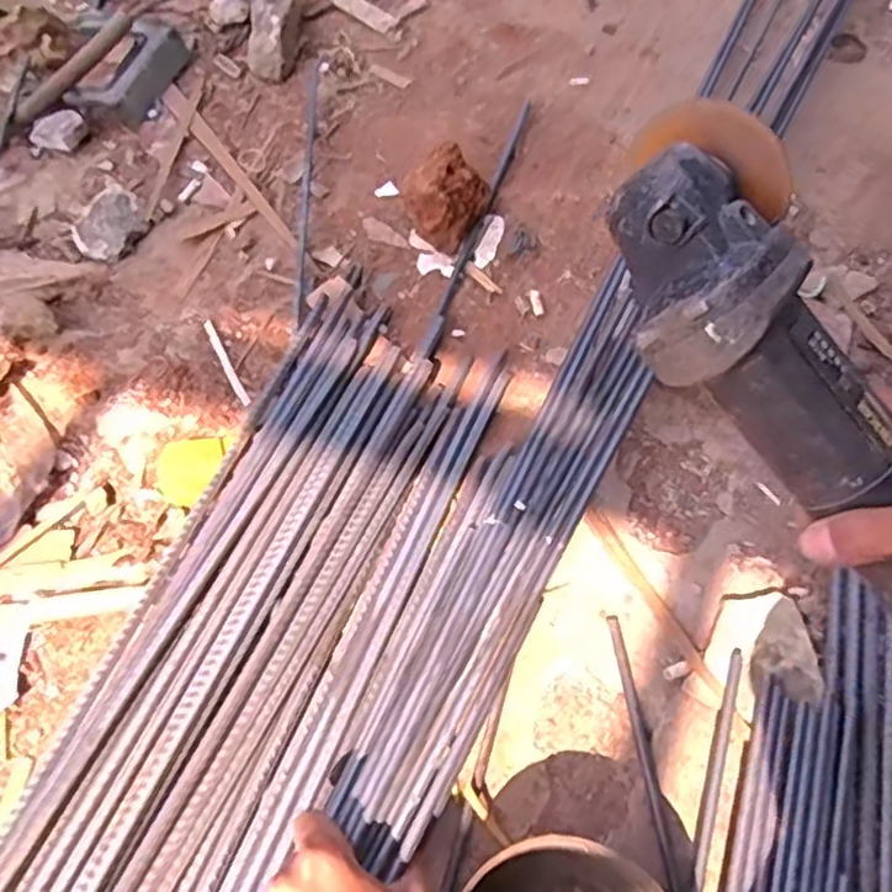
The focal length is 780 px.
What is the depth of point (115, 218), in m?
0.702
